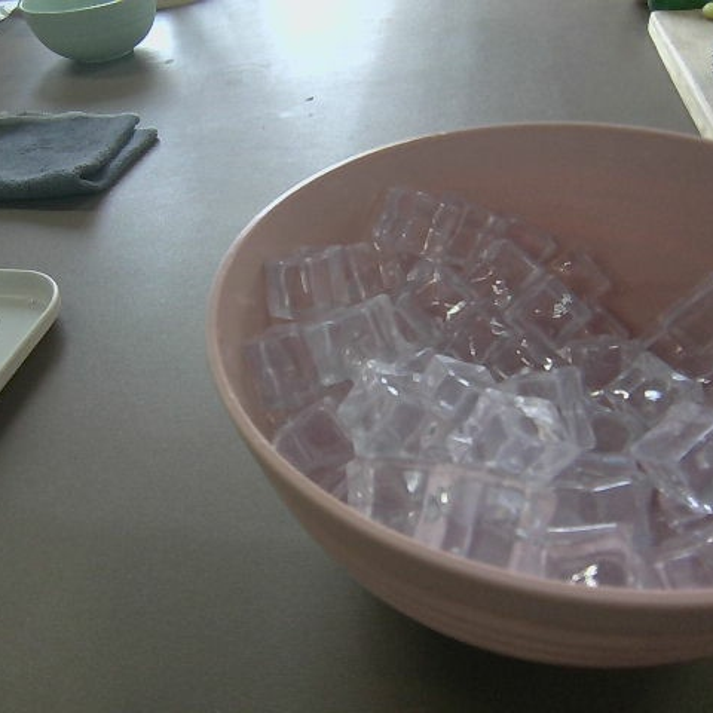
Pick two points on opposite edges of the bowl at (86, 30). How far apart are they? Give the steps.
Real size ≈ 11.1 cm
Edges: (31, 31), (149, 31)
Size in the image = 149 - 31 = 118 px
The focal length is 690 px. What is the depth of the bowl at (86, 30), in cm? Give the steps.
Distance from the camera = focal length · real size / size in the image = 690 · 11.1 / 118 = 64.9 cm
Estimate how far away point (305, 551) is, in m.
0.248
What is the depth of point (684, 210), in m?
0.248
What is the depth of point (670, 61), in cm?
51.4
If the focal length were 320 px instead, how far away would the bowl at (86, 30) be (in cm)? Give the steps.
Distance from the camera = focal length · real size / size in the image = 320 · 11.1 / 118 = 30.1 cm
